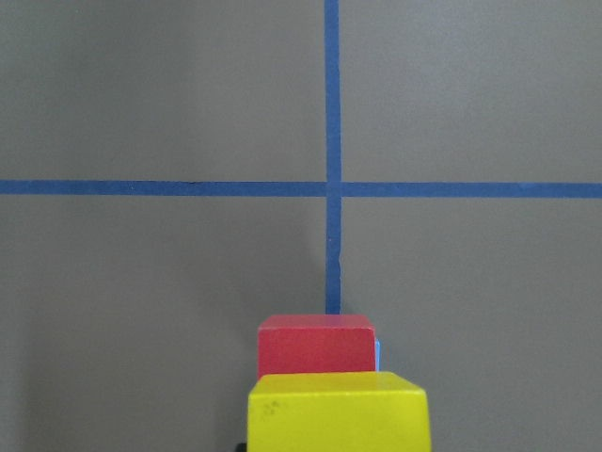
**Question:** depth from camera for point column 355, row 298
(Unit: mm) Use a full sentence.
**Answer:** The depth of point column 355, row 298 is 284 millimeters.

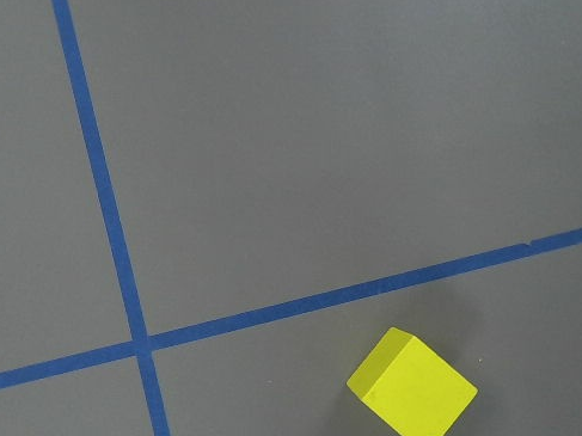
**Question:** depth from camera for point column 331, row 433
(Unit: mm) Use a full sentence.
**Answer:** The depth of point column 331, row 433 is 360 millimeters.

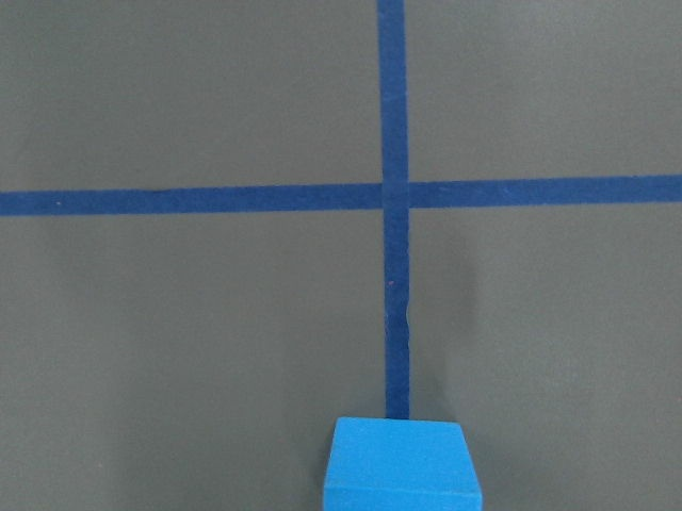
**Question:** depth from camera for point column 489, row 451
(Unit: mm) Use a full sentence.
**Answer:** The depth of point column 489, row 451 is 213 millimeters.

